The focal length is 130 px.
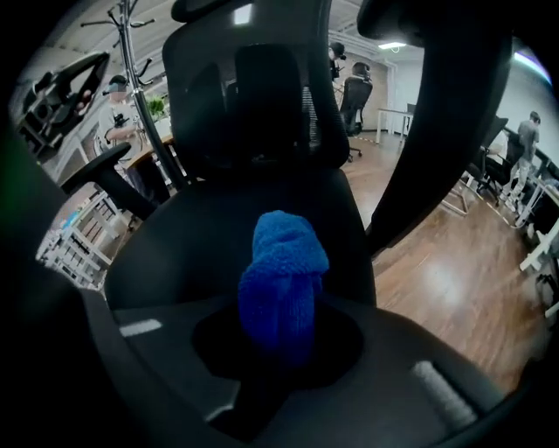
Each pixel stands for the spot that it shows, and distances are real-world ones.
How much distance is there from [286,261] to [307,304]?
28 millimetres

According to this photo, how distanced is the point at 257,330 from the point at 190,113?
418 mm

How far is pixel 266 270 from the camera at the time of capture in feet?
0.217

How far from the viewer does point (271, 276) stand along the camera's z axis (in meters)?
0.065

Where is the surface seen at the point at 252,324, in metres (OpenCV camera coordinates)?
(-0.016, 0.059, 0.064)

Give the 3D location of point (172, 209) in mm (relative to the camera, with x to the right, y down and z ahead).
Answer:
(-270, -31, 276)

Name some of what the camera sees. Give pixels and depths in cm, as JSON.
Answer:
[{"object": "cloth", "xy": [281, 279], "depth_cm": 6.5}]

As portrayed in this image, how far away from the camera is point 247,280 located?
68 mm

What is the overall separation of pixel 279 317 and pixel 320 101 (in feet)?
1.091

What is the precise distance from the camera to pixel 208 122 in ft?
0.830

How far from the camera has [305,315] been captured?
0.065 meters

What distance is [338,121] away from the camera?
22.3cm

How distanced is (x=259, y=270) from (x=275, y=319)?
29 millimetres

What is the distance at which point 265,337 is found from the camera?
0.201 ft

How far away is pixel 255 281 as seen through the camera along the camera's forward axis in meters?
0.066
